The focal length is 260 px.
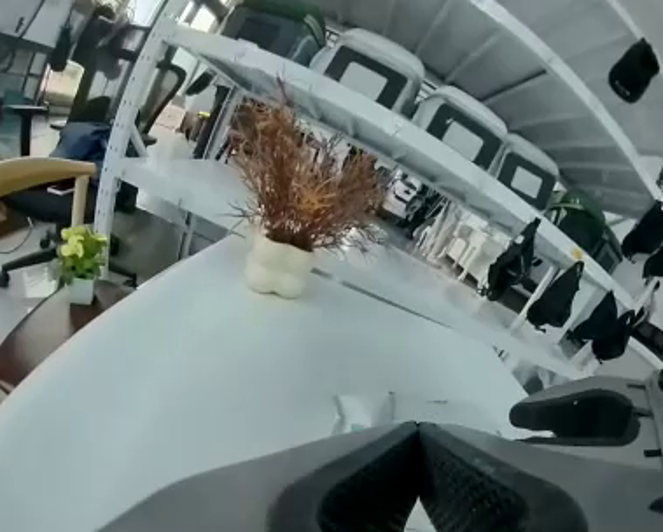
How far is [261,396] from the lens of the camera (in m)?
0.226

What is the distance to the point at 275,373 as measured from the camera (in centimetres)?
26.0

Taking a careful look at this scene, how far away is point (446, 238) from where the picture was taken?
394.0 centimetres

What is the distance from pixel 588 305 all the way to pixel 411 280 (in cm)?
94.1

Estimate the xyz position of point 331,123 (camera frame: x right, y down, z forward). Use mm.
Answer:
(-23, -606, 1094)

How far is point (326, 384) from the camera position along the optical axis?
0.270 meters

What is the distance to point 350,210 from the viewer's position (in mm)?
341

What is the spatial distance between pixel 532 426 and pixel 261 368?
252 mm

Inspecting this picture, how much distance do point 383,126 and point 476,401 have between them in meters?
0.604

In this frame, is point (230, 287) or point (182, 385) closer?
point (182, 385)

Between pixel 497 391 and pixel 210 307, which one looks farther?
pixel 497 391

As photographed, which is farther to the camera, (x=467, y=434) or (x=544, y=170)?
(x=544, y=170)

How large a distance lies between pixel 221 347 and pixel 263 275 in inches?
5.35

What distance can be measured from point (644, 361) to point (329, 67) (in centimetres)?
181.2

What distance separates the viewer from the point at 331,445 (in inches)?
3.21

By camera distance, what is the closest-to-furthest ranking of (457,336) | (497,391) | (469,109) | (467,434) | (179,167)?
(467,434) → (497,391) → (457,336) → (469,109) → (179,167)

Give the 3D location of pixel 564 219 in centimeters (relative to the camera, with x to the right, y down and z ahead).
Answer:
(83.2, -20.1, 72.4)

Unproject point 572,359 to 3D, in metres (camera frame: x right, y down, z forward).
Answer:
(1.222, 0.475, 0.930)

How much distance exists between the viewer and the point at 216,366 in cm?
24.0

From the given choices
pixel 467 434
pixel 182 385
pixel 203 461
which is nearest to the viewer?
pixel 467 434

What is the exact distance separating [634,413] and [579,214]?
0.997 m

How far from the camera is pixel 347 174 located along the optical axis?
330 mm

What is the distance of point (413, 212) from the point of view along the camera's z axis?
461.0 cm
